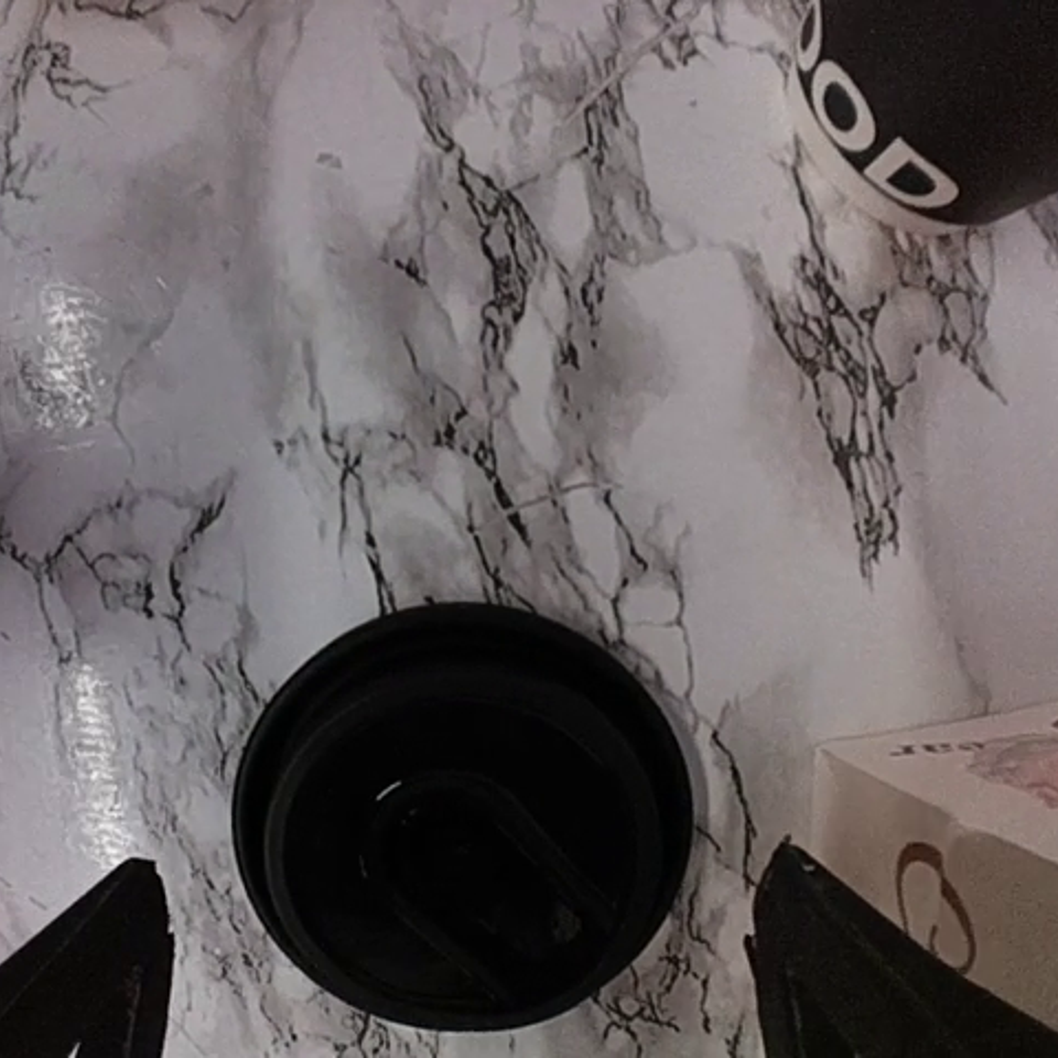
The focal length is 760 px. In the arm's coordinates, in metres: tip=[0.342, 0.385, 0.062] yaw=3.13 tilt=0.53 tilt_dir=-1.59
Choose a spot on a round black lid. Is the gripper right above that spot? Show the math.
Round black lid: pixel (466, 805)
Where the gripper would land: (462, 832)
Error right in the picture ≈ 0.001 m
Error up in the picture ≈ 0.005 m
Picture right, in the arm's axes = (cos(yaw), sin(yaw)) = (cos(3.13), sin(3.13)) = (-1.000, 0.012)
Picture up, in the arm's axes = (-sin(yaw), cos(yaw)) = (-0.012, -1.000)
Move = error right · picture right + error up · picture up = 0.001 · (-1.000, 0.012) + 0.005 · (-0.012, -1.000) = (-0.001, -0.005) m
Goal = tip + move = (0.342, 0.385) + (-0.001, -0.005) = (0.341, 0.380) m
Length of the move = √((-0.001)² + (-0.005)²) = 0.005 m
Lined up (within 0.02 m)? 0.005 < 0.02, so yes
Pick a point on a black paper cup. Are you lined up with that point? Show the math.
Black paper cup: pixel (946, 111)
Where the gripper would land: (462, 832)
Error right in the picture ≈ 0.087 m
Error up in the picture ≈ 0.122 m
Picture right, in the arm's axes = (cos(yaw), sin(yaw)) = (cos(3.13), sin(3.13)) = (-1.000, 0.012)
Picture up, in the arm's axes = (-sin(yaw), cos(yaw)) = (-0.012, -1.000)
Move = error right · picture right + error up · picture up = 0.087 · (-1.000, 0.012) + 0.122 · (-0.012, -1.000) = (-0.088, -0.121) m
Goal = tip + move = (0.342, 0.385) + (-0.088, -0.121) = (0.254, 0.264) m
Length of the move = √((-0.088)² + (-0.121)²) = 0.150 m
Lined up (within 0.02 m)? 0.150 ≥ 0.02, so no
